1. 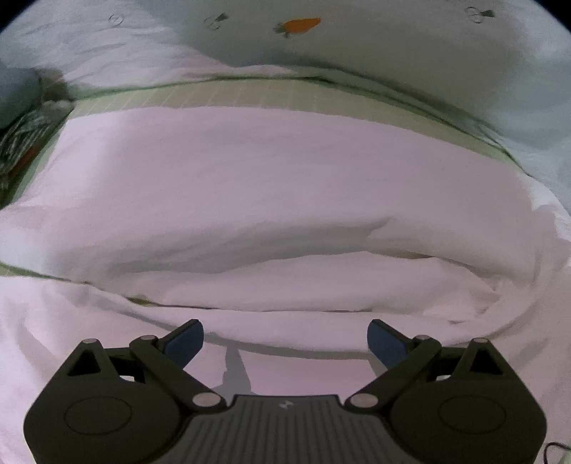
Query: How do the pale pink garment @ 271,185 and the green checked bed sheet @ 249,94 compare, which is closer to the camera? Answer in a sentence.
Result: Comparing the pale pink garment @ 271,185 and the green checked bed sheet @ 249,94, the smaller distance from the camera belongs to the pale pink garment.
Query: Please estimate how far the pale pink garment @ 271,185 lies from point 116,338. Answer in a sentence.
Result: The actual distance between the pale pink garment @ 271,185 and point 116,338 is close to 19.4 cm.
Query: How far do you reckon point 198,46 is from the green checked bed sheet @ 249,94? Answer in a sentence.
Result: distance from point 198,46 to the green checked bed sheet @ 249,94 is roughly 14.9 cm
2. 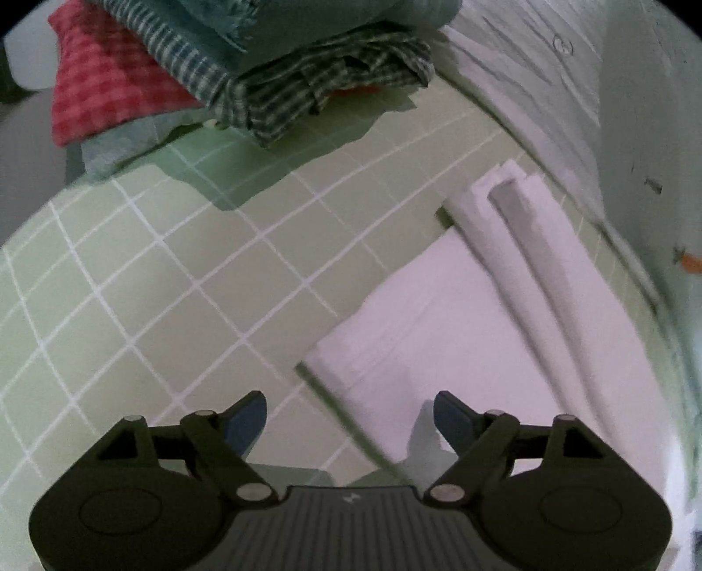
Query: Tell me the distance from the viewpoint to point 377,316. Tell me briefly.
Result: The range from the camera to point 377,316 is 18.5 cm.
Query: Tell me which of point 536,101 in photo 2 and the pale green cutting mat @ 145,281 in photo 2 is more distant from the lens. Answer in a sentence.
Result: Comparing point 536,101 in photo 2 with the pale green cutting mat @ 145,281 in photo 2, the object at greater depth is point 536,101 in photo 2.
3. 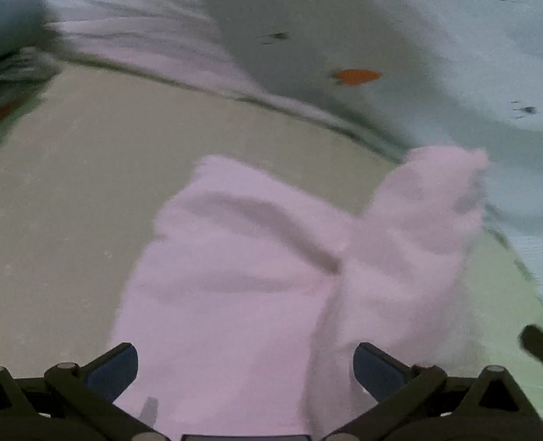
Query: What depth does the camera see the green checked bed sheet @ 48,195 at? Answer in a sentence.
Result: In camera coordinates, the green checked bed sheet @ 48,195 has a depth of 25.2 cm.
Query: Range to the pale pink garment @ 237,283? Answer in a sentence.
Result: The pale pink garment @ 237,283 lies at roughly 26.2 cm from the camera.
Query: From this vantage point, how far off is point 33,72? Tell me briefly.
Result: The distance between the lens and point 33,72 is 28.3 cm.
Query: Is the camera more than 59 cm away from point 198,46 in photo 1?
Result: No
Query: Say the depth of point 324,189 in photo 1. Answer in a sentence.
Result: In camera coordinates, point 324,189 in photo 1 has a depth of 23.8 cm.
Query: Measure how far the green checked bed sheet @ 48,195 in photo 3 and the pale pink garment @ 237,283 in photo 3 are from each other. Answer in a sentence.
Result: The actual distance between the green checked bed sheet @ 48,195 in photo 3 and the pale pink garment @ 237,283 in photo 3 is close to 19.4 cm.
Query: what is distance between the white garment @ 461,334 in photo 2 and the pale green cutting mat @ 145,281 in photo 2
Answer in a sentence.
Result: A string stretched from the white garment @ 461,334 in photo 2 to the pale green cutting mat @ 145,281 in photo 2 would measure 18.9 cm.
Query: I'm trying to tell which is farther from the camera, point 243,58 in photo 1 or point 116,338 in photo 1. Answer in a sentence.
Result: From the camera's viewpoint, the farther of point 243,58 in photo 1 and point 116,338 in photo 1 is point 243,58 in photo 1.
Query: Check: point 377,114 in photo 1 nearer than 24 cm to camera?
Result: No
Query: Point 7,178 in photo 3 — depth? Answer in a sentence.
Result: The z-distance from the camera to point 7,178 in photo 3 is 24.4 cm.
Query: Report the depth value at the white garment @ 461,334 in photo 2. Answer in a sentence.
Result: In camera coordinates, the white garment @ 461,334 in photo 2 has a depth of 20.1 cm.
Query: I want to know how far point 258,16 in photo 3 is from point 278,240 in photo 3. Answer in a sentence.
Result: The real-world distance between point 258,16 in photo 3 and point 278,240 in photo 3 is approximately 32.1 cm.
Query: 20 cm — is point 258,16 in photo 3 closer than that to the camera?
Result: No
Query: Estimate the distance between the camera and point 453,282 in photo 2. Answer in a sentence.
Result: The z-distance from the camera to point 453,282 in photo 2 is 21.0 cm.
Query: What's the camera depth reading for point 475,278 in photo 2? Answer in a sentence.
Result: As far as I can tell, point 475,278 in photo 2 is 21.7 cm from the camera.
